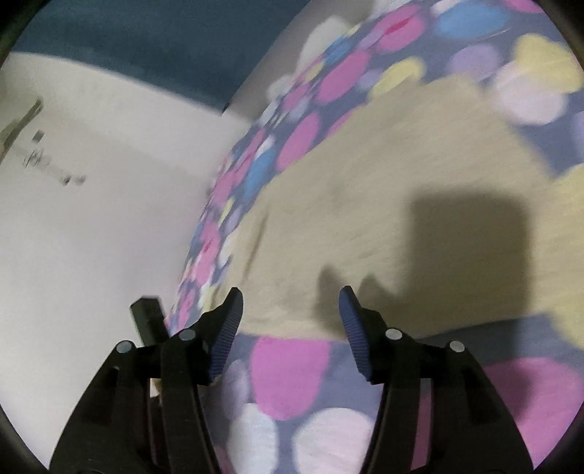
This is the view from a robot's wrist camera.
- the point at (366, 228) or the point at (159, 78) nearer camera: point at (366, 228)
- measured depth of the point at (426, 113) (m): 0.17
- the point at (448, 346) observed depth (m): 0.06
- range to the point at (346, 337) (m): 0.16
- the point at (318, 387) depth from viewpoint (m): 0.15
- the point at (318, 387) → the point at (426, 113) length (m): 0.27
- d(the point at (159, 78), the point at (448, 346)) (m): 0.86
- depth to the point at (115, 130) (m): 0.89
